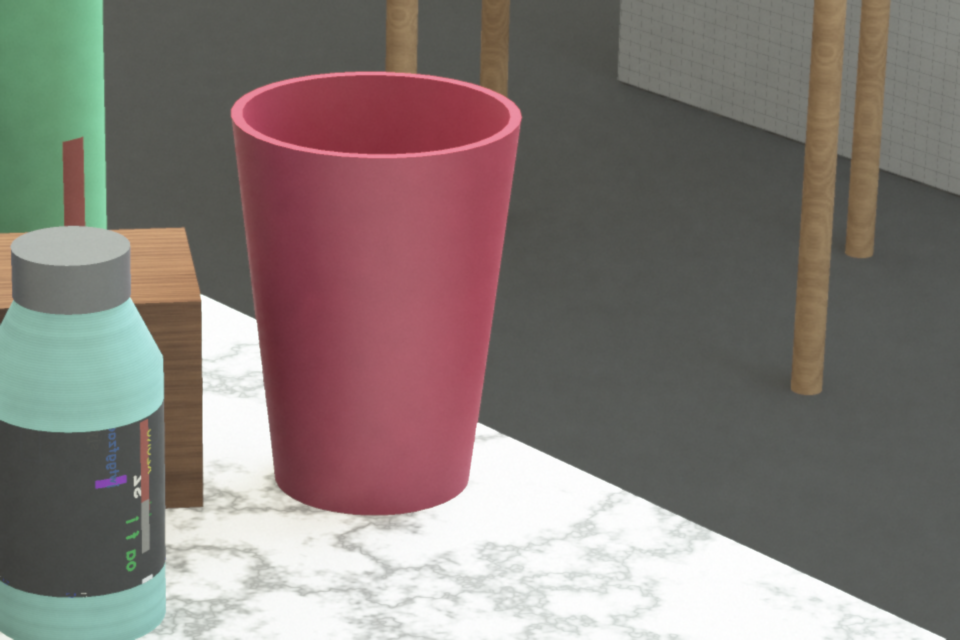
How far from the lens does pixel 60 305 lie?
0.82 metres

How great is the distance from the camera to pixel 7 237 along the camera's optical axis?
0.96 meters

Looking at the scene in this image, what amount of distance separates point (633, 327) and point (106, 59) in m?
1.03

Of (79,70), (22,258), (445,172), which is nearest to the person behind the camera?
(22,258)

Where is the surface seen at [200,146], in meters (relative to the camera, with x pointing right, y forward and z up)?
(-0.304, 3.597, 0.189)

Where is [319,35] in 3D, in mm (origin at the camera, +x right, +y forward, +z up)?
(-195, 4019, 346)

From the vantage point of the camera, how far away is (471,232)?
0.90m

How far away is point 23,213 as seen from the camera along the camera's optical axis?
1.01 metres

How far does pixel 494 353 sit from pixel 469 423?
2.10 meters

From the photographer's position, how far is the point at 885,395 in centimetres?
296.3

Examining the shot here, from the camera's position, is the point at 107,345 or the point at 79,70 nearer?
the point at 107,345

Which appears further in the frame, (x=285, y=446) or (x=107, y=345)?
(x=285, y=446)

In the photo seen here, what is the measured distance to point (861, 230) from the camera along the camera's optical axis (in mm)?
3296

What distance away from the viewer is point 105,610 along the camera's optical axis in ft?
2.78

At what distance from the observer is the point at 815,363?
9.679 feet

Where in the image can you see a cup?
(374,278)

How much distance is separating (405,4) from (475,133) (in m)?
1.99

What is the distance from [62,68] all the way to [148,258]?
0.09 meters
